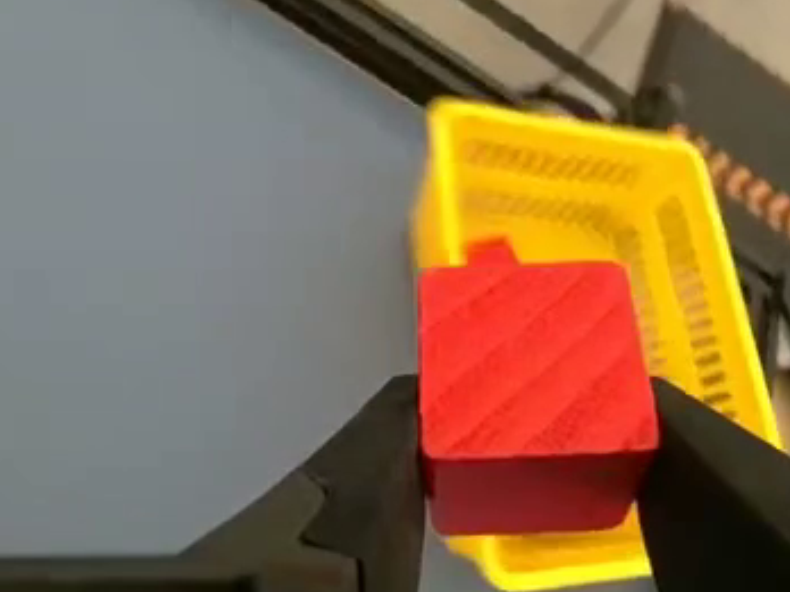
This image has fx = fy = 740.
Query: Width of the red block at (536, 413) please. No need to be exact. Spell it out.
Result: twenty-nine millimetres
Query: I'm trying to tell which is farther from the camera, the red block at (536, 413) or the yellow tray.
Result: the yellow tray
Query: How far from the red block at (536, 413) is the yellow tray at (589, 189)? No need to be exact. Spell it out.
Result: two hundred ten millimetres
